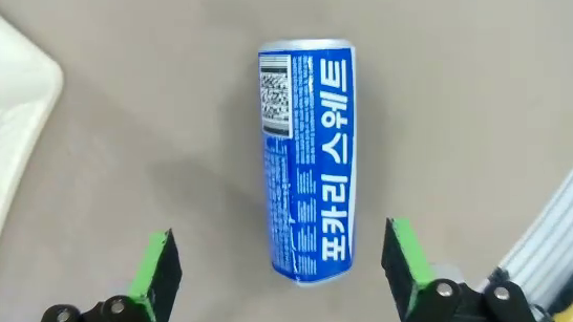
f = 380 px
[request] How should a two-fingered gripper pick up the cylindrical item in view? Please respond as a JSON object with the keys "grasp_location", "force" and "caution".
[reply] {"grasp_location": "across the middle of the body, with one finger on each long side", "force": "gentle but firm", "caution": "avoid squeezing hard enough to dent the thin wall"}
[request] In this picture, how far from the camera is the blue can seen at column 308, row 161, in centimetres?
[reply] ~18.5 cm
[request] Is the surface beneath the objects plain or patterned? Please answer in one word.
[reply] Plain
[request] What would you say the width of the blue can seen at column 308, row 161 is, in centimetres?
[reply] ~4.9 cm
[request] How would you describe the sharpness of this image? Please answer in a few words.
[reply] Slightly soft, but mostly clear
